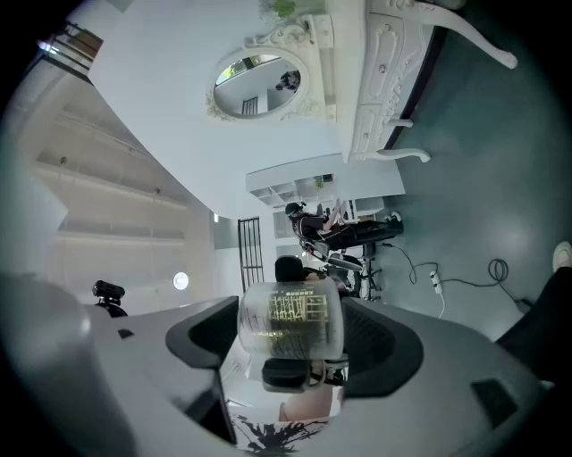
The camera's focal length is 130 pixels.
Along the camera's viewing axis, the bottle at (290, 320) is 86 mm out.
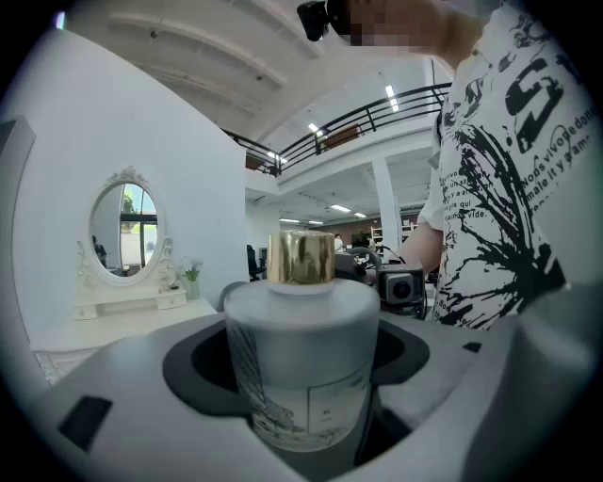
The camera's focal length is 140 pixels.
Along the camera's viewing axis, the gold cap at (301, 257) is 67 mm out.
